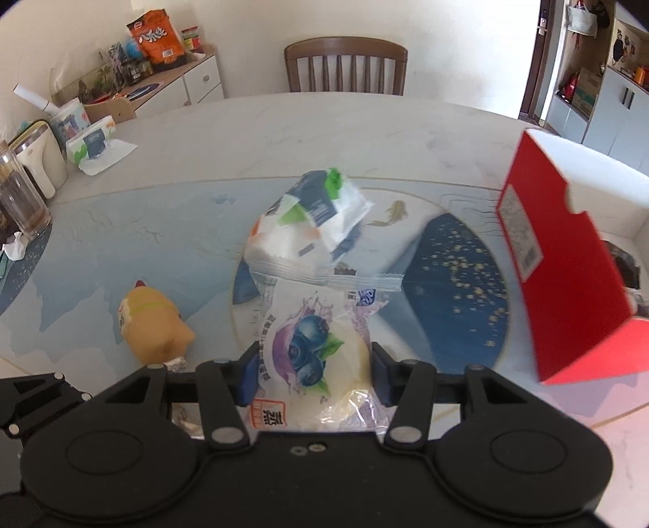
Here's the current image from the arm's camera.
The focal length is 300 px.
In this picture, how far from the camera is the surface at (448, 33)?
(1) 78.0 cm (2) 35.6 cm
1
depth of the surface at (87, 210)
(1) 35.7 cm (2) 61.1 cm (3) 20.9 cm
1
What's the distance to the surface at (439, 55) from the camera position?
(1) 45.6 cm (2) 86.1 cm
2
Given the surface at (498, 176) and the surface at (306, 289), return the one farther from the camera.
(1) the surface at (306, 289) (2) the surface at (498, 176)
2
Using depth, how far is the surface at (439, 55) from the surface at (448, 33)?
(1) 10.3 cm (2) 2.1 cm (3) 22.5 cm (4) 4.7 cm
1
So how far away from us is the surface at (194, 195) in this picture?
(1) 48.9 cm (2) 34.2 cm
2
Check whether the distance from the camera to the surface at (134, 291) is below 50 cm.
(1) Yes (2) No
1
